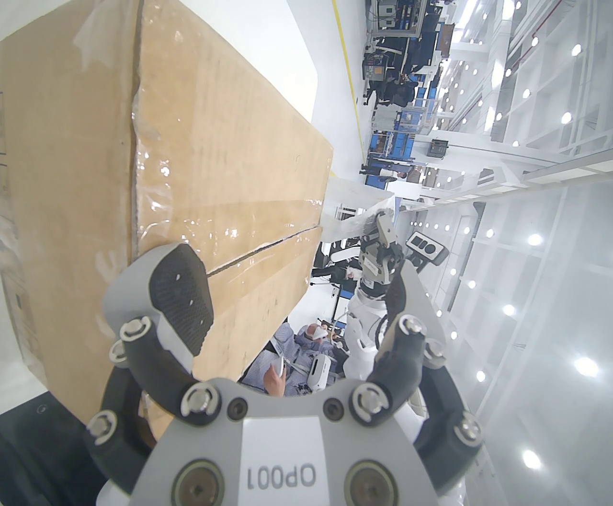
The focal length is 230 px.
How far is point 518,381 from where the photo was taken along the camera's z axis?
14.824 ft

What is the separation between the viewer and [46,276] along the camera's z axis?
104mm

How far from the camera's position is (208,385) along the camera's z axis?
0.06 metres

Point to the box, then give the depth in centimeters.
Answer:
(216, 143), 10.9 centimeters

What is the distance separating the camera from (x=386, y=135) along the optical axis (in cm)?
732.6

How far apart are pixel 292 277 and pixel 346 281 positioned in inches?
155.82

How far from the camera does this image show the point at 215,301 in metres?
0.14

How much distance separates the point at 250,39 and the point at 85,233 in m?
0.43

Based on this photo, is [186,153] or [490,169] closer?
[186,153]

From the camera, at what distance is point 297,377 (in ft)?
3.27

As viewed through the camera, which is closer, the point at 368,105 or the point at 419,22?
the point at 419,22

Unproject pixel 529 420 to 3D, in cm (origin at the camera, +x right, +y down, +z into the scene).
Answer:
(480.2, 344.2, 408.4)

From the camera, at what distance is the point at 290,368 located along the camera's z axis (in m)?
1.03

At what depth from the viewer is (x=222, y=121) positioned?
0.11 metres

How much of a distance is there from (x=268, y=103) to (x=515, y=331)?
7136 millimetres

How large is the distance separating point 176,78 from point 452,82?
8892 mm

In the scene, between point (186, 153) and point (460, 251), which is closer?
point (186, 153)

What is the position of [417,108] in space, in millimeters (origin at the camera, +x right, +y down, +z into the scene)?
(3577, -4023, 6297)
